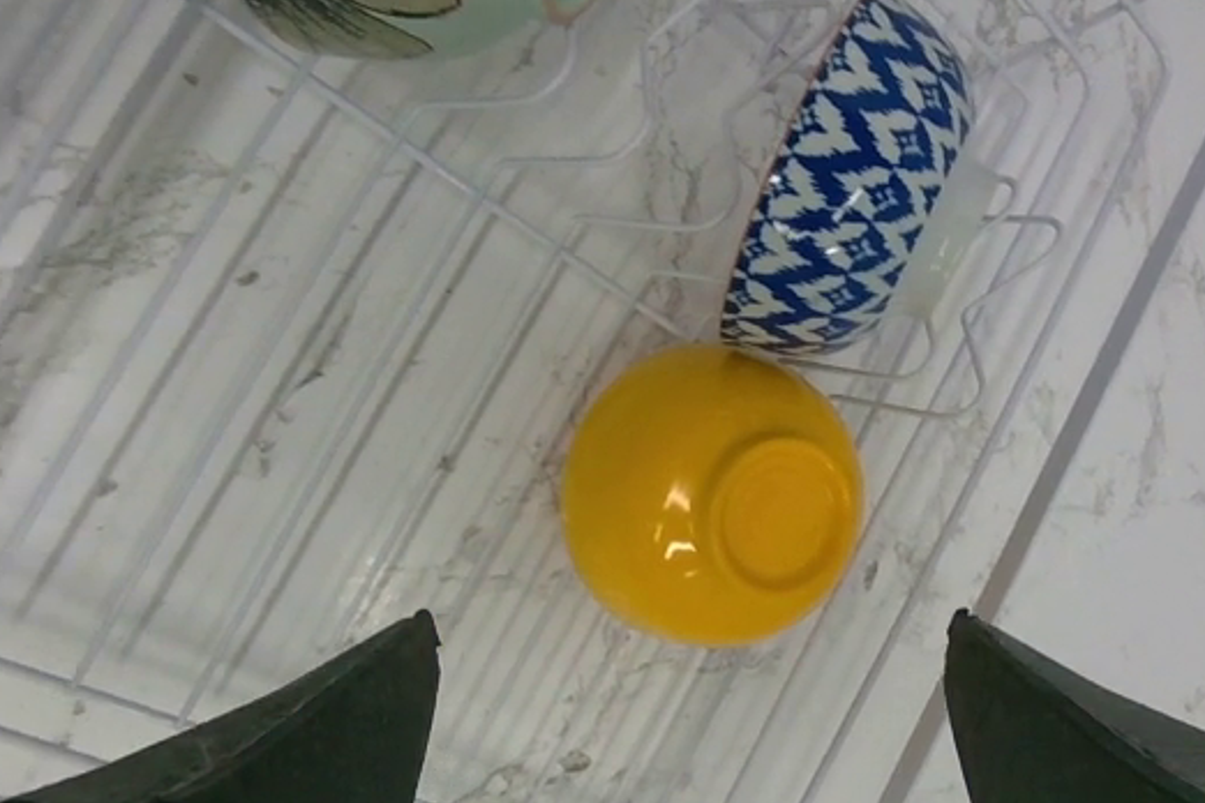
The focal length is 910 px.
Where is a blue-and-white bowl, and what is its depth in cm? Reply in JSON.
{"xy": [880, 128], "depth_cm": 23.4}
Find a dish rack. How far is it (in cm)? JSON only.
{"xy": [301, 308], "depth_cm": 29.2}
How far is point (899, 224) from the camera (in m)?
0.24
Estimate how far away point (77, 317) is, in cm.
26.7
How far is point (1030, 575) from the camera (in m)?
0.44
